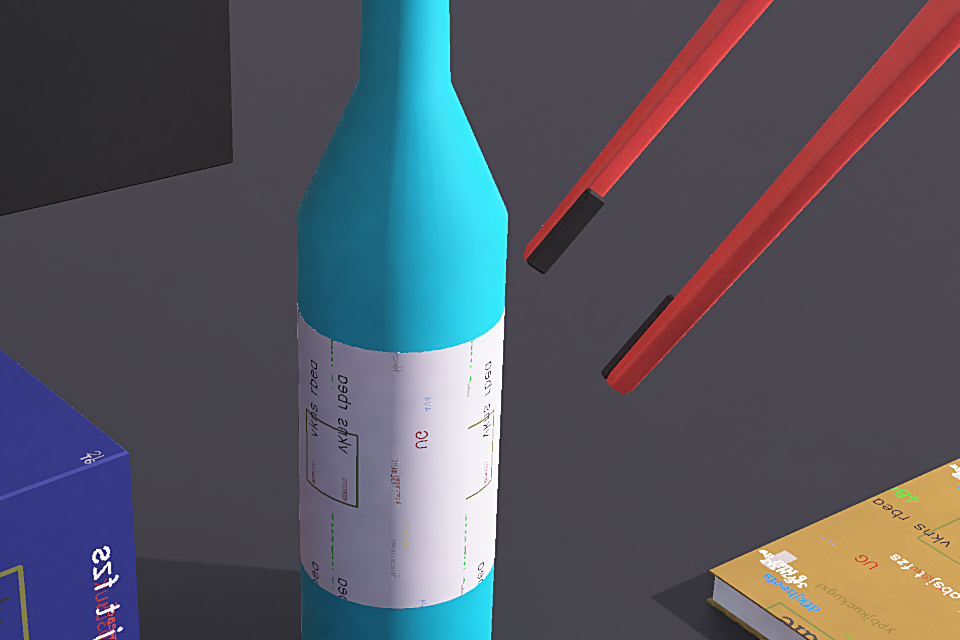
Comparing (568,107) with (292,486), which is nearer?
(292,486)

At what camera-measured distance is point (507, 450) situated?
0.988 metres

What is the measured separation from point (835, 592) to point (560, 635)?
0.113m

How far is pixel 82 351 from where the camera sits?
3.471 ft

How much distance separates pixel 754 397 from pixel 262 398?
0.236 metres

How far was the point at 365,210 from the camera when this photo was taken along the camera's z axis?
74.2 centimetres

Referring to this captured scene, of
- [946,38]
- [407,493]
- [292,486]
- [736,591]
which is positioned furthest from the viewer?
[292,486]

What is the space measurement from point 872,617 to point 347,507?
219 mm

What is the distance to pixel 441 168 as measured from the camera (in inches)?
29.21

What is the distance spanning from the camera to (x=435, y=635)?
2.691ft

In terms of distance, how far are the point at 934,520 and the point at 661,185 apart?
382mm

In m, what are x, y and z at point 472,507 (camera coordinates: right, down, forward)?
(-0.003, 0.070, 0.804)

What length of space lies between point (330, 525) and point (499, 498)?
163 mm

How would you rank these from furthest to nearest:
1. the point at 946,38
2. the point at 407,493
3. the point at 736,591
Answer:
the point at 736,591, the point at 407,493, the point at 946,38

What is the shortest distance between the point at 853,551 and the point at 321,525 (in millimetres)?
233

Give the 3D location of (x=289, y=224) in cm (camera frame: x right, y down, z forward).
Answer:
(-10.5, -5.3, 119.1)

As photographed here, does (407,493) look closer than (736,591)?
Yes

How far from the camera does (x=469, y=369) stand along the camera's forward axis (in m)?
0.772

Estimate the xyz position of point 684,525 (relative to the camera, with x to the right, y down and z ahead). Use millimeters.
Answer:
(89, 90, 938)

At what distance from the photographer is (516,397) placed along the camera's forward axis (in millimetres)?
1031

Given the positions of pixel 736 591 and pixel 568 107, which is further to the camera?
pixel 568 107

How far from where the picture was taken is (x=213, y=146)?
2.999 feet

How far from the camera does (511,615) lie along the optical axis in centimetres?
87.6
